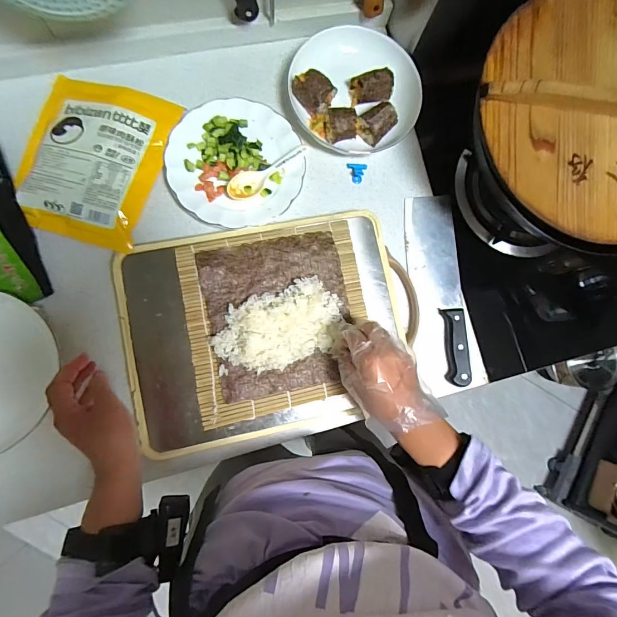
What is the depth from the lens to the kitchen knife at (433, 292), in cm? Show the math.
Edge pixels: (426, 196), (448, 384)
True span across the view ≈ 27.8 cm
Span in pixels = √((448 - 426)² + (384 - 196)²) = 189 px
Focal length ≈ 370 px
Depth = focal length · true span / span in pixels = 370 · 27.8 / 189 = 54.4 cm
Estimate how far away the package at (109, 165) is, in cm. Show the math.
Edge pixels: (125, 87), (67, 237)
True span across the view ≈ 21.8 cm
Span in pixels = √((125 - 67)² + (237 - 87)²) = 161 px
Depth = focal length · true span / span in pixels = 370 · 21.8 / 161 = 50.1 cm
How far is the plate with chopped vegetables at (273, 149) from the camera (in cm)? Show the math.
Edge pixels: (164, 163), (306, 163)
True span across the view ≈ 20.2 cm
Span in pixels = 306 - 164 = 142 px
Depth = focal length · true span / span in pixels = 370 · 20.2 / 142 = 52.6 cm
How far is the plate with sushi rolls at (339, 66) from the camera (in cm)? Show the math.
Edge pixels: (287, 90), (422, 90)
True span across the view ≈ 20.0 cm
Span in pixels = 422 - 287 = 135 px
Depth = focal length · true span / span in pixels = 370 · 20.0 / 135 = 54.8 cm
